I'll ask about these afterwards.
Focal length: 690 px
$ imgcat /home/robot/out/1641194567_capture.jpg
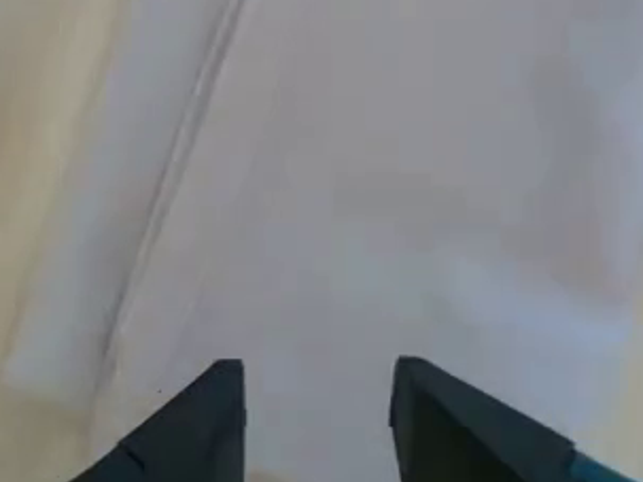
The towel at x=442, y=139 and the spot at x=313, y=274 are 1.7 inches apart.
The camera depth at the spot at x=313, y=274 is 6.1 inches.
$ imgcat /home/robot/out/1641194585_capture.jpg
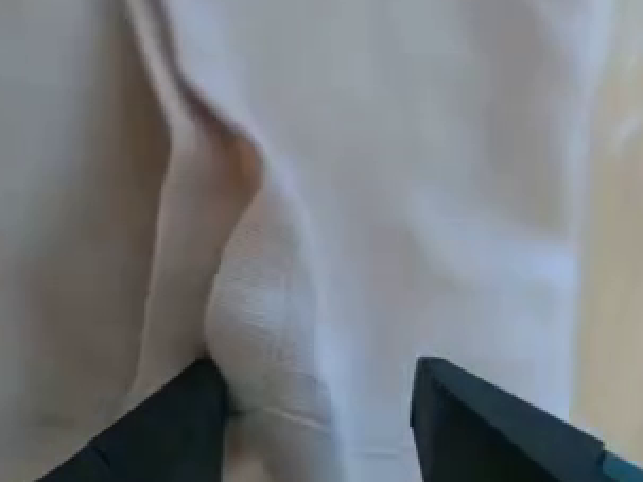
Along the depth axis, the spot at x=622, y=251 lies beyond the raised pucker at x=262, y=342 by 2.6 inches.
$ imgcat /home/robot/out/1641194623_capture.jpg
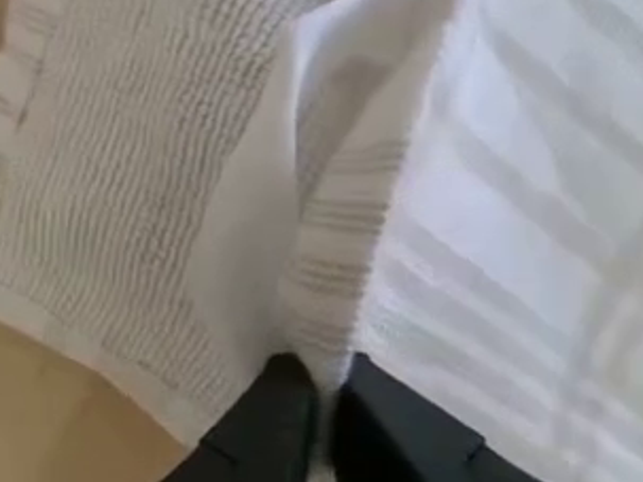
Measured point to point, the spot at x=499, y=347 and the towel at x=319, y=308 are 2.3 inches apart.
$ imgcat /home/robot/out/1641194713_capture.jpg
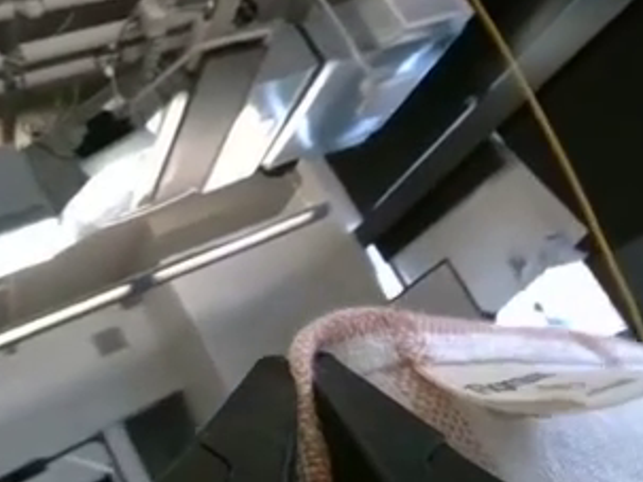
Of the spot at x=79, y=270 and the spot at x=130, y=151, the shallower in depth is the spot at x=130, y=151.
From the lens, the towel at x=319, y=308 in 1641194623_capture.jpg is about 4.3 inches away.
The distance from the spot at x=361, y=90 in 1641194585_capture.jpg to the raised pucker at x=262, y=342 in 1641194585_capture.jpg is 2.1 inches.
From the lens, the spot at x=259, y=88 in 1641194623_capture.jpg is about 4.9 inches away.
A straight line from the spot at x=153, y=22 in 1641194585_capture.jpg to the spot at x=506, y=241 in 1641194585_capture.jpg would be 3.4 inches long.
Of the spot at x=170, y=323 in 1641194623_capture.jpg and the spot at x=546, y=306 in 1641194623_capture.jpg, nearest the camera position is the spot at x=170, y=323 in 1641194623_capture.jpg.
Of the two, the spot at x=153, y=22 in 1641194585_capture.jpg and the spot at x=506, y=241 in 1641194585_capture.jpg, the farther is the spot at x=506, y=241 in 1641194585_capture.jpg.
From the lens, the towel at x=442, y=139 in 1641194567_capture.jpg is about 6.4 inches away.
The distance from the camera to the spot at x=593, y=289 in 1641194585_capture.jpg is 6.9 inches.
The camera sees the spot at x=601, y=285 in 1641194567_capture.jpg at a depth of 6.4 inches.
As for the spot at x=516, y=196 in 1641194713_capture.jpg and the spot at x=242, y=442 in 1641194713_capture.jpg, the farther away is the spot at x=516, y=196 in 1641194713_capture.jpg.
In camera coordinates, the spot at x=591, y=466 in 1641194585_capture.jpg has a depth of 2.8 inches.
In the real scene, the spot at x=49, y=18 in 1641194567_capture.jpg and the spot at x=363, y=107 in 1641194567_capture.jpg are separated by 3.0 inches, point to point.
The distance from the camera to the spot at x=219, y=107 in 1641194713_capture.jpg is 113.5 inches.
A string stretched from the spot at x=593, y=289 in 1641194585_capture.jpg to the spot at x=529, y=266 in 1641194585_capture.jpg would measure 1.1 inches.
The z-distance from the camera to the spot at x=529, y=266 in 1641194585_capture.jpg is 6.2 inches.
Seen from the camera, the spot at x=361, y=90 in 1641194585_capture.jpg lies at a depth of 5.3 inches.
